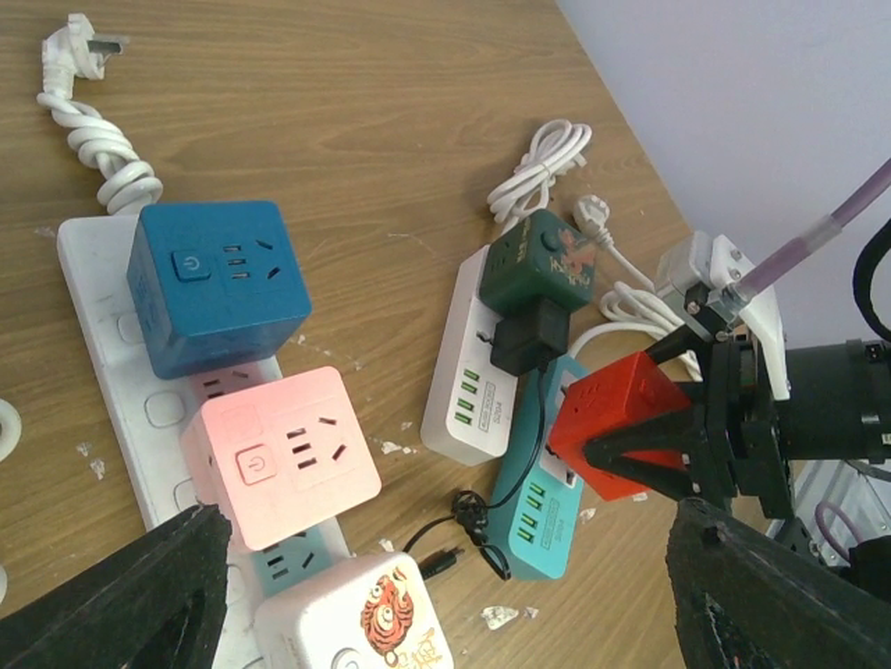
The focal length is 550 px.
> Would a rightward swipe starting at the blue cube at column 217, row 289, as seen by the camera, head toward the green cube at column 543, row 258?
yes
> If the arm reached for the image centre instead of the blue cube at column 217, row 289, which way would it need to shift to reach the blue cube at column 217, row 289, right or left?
left
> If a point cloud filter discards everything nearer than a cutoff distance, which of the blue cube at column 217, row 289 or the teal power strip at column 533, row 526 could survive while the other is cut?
the teal power strip
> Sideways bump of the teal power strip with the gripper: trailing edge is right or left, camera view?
left
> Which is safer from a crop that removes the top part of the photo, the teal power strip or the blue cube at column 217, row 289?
the teal power strip
